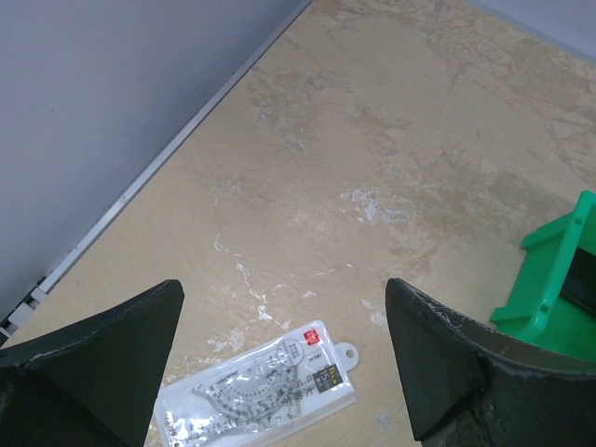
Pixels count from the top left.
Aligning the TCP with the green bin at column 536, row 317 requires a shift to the right.
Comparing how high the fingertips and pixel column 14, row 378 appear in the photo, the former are higher.
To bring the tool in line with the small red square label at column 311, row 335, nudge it right.
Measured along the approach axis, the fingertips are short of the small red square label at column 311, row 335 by 8 centimeters.
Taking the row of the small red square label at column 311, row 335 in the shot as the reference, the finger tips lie above it.
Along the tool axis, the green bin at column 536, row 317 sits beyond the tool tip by 6 centimeters.
